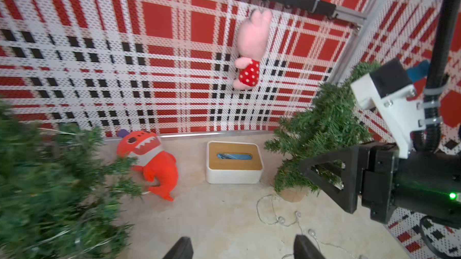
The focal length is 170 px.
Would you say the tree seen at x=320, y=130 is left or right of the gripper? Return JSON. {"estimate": "right"}
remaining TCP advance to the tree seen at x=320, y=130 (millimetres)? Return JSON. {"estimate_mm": 310}
